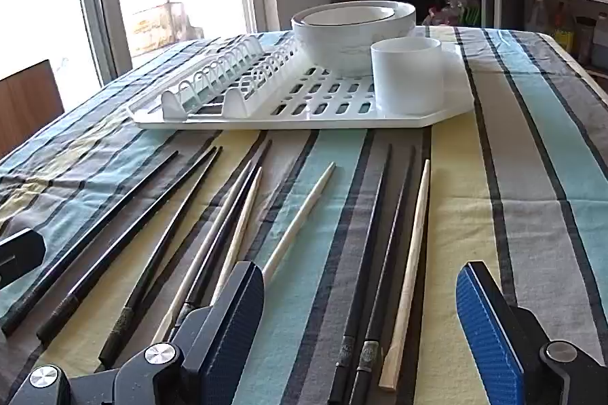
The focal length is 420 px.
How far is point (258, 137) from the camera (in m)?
0.395
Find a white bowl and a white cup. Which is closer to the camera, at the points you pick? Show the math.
White bowl: at (338, 34), depth ≈ 44.6 cm
White cup: at (406, 64), depth ≈ 36.3 cm
Compare the depths: 36.3 < 44.6
Answer: white cup
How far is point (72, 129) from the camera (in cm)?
46.1
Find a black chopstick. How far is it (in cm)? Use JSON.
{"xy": [346, 355], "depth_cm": 18.5}
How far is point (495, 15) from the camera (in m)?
1.342
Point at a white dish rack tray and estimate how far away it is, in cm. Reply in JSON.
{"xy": [300, 91], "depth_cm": 47.6}
